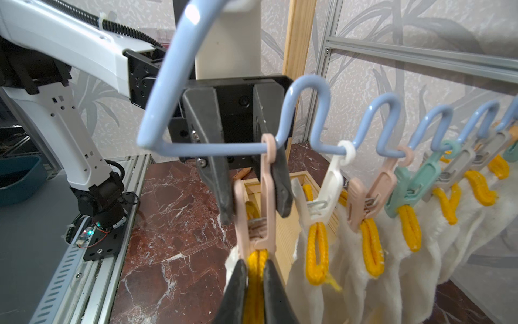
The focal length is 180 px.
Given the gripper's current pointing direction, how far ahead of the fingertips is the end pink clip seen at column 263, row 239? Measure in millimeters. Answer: about 5 millimeters
